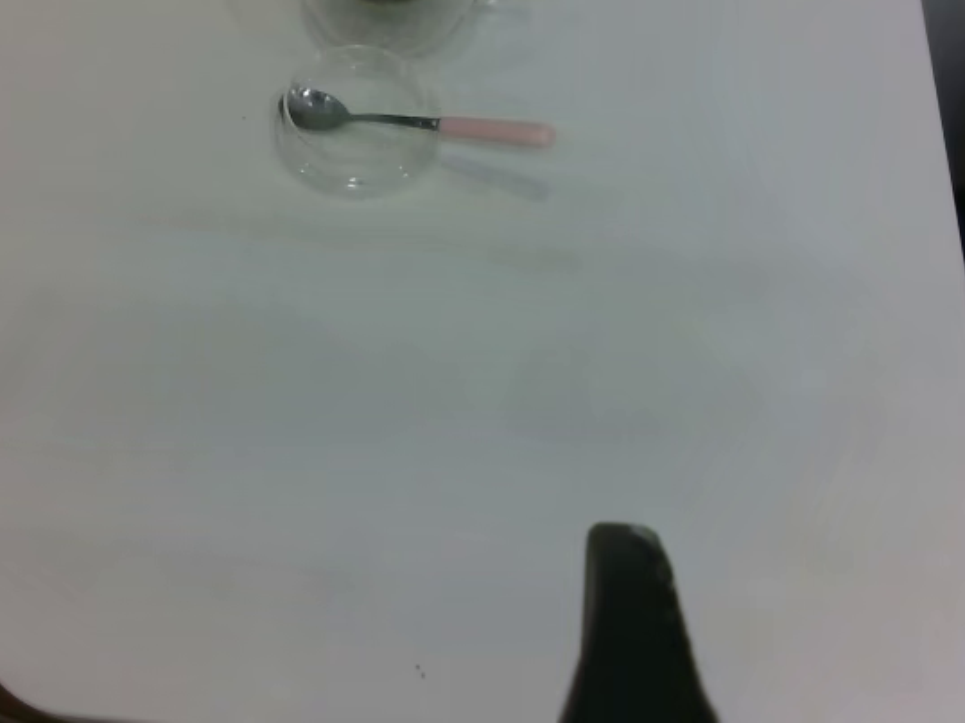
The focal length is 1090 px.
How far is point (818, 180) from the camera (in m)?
0.583
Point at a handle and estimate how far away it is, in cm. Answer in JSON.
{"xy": [535, 135], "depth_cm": 58.6}
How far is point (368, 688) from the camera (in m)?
0.450
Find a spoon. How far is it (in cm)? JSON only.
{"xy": [316, 112], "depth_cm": 58.7}
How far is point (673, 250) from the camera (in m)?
0.559
